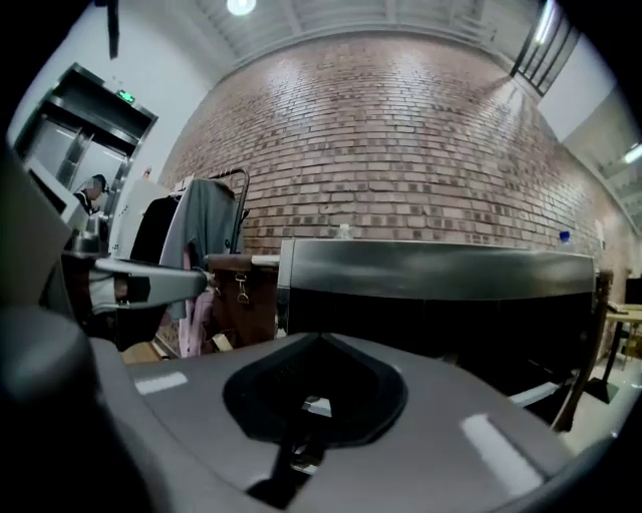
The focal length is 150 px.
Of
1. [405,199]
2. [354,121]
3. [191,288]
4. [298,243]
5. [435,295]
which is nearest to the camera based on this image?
[191,288]

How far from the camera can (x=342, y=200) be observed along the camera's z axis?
724 mm

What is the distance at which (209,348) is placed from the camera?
9.81 inches

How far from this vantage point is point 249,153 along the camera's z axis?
95.3 cm

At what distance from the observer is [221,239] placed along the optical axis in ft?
2.084

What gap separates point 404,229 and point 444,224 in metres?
0.203

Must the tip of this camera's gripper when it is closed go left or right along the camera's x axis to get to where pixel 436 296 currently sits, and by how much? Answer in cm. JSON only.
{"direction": "right", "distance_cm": 15.5}

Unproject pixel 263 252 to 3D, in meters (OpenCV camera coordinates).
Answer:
(-0.328, -0.013, 0.802)

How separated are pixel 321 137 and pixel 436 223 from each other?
2.713 feet

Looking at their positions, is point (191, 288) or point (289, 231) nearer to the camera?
point (191, 288)

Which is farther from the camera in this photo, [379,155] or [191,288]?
[379,155]

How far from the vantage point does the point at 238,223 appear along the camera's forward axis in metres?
0.594

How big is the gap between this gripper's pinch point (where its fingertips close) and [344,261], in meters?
0.118

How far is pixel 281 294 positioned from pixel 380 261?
6.29 inches

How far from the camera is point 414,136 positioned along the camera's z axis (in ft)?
2.186

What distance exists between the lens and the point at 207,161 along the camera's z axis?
3.653 ft

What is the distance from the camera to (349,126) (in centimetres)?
77.5

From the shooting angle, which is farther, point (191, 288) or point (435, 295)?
point (435, 295)

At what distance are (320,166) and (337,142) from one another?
0.198 m

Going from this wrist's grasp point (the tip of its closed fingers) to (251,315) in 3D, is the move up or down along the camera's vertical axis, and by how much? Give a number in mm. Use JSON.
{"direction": "down", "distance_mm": 75}

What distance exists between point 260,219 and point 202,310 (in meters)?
0.569

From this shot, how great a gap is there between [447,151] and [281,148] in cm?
102.9

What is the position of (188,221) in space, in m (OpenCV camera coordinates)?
(-0.467, -0.116, 0.417)

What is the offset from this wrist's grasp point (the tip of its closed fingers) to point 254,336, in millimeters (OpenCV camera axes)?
(-141, 122, 182)

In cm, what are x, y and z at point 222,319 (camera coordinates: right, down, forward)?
(-25.3, 16.1, 32.4)

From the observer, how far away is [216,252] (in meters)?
0.603

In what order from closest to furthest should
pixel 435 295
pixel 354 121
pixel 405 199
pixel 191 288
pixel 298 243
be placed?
pixel 191 288 → pixel 435 295 → pixel 298 243 → pixel 405 199 → pixel 354 121
